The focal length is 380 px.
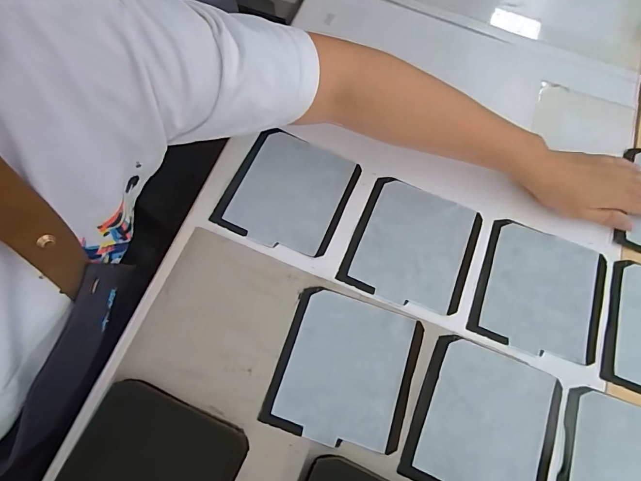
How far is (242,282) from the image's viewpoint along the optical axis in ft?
1.281

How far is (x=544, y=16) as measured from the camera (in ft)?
1.765

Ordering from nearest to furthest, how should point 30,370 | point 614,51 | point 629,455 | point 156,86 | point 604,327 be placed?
point 156,86, point 30,370, point 629,455, point 604,327, point 614,51

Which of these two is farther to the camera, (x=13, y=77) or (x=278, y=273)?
(x=278, y=273)

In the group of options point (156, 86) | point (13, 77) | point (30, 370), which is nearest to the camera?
point (13, 77)

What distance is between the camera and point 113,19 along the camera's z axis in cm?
21.1

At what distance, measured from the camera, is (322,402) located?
358mm

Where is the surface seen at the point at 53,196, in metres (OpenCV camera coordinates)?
(-0.159, -0.026, 0.228)

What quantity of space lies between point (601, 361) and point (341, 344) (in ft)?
0.854

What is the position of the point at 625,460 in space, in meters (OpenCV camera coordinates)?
(0.280, 0.202, 0.351)

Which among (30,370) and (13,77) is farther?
(30,370)

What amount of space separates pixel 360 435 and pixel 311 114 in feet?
0.985

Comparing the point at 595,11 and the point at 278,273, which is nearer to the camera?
the point at 278,273

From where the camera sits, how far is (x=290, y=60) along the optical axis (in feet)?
0.956

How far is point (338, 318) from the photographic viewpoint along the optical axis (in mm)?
382

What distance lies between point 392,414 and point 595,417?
0.194 metres

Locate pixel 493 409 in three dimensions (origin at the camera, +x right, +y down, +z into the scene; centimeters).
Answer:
(16.2, 15.9, 35.9)

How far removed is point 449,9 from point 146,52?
452mm

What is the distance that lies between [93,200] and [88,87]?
0.077 m

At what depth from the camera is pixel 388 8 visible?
1.701 ft

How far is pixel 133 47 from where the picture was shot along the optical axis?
0.728 ft

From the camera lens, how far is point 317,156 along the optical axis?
437mm

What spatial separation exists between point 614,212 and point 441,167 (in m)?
0.191
